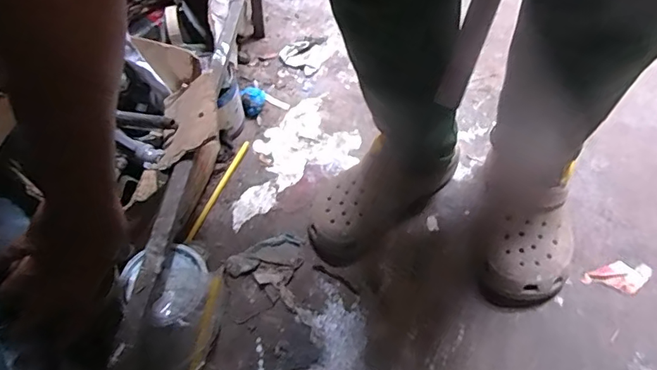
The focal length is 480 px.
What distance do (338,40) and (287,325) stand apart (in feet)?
2.07

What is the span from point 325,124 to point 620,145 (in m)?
0.49

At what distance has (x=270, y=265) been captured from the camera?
2.309ft

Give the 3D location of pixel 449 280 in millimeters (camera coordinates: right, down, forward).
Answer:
(164, 131, 692)

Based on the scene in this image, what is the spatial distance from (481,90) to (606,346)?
0.47 m

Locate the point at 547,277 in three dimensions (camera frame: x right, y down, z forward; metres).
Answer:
(0.279, 0.118, 0.659)

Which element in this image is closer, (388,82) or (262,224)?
(388,82)

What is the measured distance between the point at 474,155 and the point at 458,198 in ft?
0.30

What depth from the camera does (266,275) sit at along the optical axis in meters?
0.69

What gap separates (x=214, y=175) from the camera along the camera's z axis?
794 mm

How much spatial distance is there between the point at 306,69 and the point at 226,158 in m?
0.28

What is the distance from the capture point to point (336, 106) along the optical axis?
0.91 m

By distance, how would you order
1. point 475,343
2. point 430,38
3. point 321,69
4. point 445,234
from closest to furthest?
point 430,38
point 475,343
point 445,234
point 321,69

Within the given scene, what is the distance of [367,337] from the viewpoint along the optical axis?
2.108 feet

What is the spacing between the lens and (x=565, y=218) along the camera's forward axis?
0.72 meters

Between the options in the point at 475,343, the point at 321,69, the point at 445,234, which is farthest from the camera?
the point at 321,69

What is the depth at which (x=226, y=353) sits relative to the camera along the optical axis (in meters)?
0.63

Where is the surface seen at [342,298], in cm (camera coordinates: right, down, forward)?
(1.6, 15.6, 68.0)

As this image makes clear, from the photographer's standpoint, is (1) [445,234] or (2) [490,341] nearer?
(2) [490,341]

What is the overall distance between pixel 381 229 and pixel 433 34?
1.004 ft

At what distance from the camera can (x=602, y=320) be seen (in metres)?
0.67

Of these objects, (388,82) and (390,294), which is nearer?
(388,82)

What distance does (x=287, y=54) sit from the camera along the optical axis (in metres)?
1.01
